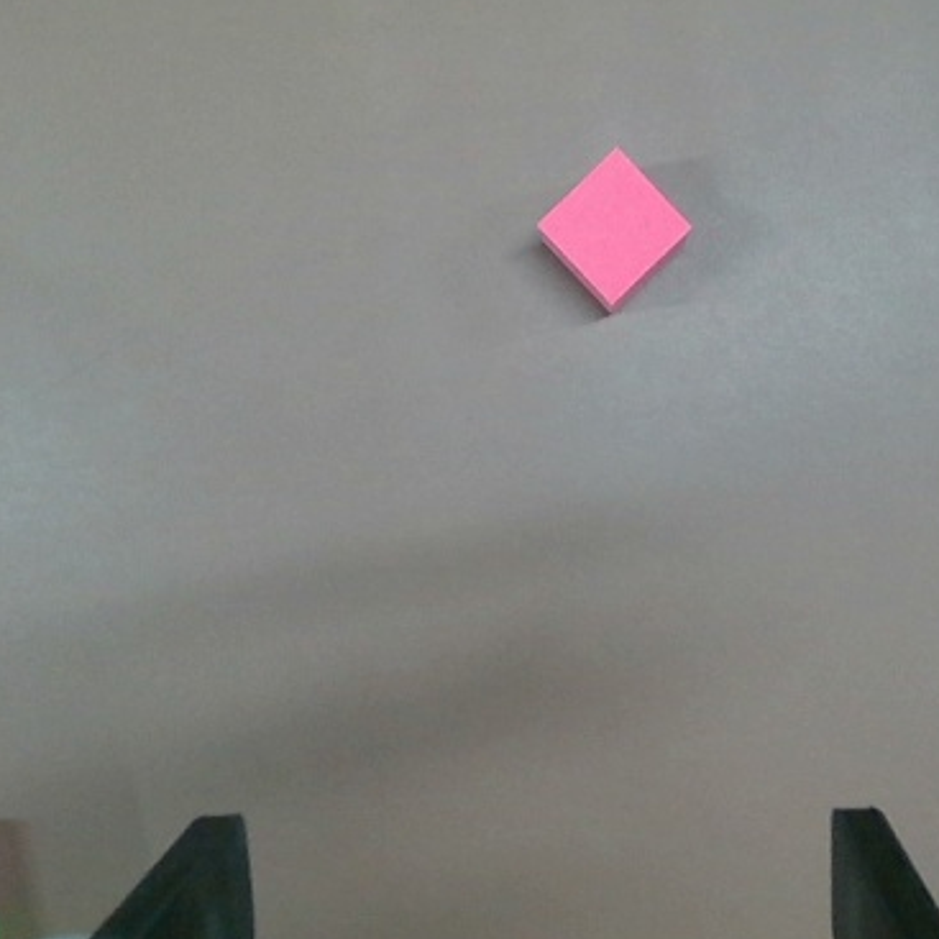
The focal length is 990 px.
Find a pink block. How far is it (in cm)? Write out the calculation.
Position in the image: (612, 228)
Opposite edges: (573, 270), (656, 187)
Size in pixels = √((656 − 573)² + (270 − 187)²) = 117 px
Real size ≈ 6.3 cm
Depth = focal length × real size / size in pixels = 990 × 6.3 / 117 = 53.3 cm
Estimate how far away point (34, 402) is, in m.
0.601
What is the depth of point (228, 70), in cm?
58.7
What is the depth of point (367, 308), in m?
0.594
